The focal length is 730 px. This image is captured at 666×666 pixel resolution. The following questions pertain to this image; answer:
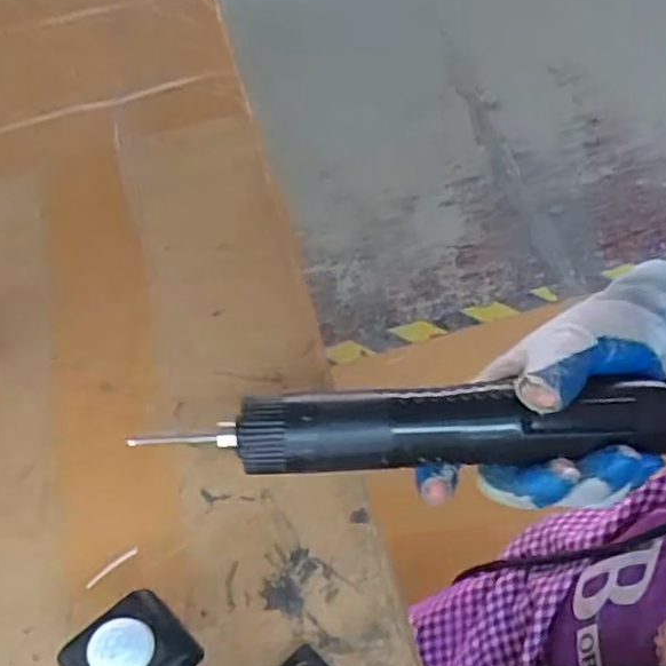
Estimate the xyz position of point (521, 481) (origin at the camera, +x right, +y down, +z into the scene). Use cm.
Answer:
(8.3, 6.5, 30.9)

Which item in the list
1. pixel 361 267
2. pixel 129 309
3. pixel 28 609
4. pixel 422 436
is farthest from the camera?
pixel 361 267

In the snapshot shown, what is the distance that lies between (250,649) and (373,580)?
0.209ft

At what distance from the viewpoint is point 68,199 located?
0.500 meters

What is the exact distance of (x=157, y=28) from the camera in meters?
0.597

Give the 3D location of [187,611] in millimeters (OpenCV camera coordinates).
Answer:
(-68, 131, 338)

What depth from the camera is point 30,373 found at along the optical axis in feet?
1.366

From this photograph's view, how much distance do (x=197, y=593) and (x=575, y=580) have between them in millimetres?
260

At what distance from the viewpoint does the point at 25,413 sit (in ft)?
1.310

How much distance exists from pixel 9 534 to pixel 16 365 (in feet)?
0.323

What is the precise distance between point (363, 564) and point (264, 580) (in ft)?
0.154

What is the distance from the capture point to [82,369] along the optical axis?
414 mm

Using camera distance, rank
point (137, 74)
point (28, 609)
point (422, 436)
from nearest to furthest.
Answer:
point (422, 436) < point (28, 609) < point (137, 74)

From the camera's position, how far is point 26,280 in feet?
1.516

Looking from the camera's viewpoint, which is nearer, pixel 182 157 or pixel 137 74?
pixel 182 157

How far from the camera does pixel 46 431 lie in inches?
15.39

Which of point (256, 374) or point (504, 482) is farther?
point (256, 374)

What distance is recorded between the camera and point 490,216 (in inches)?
61.15

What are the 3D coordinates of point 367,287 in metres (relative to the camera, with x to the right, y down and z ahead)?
(0.074, -0.084, 1.487)

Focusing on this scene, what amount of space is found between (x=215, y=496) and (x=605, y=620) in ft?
0.829

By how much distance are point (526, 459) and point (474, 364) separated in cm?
105.8

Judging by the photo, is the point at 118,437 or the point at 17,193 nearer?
the point at 118,437

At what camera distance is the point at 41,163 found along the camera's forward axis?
52.5 centimetres
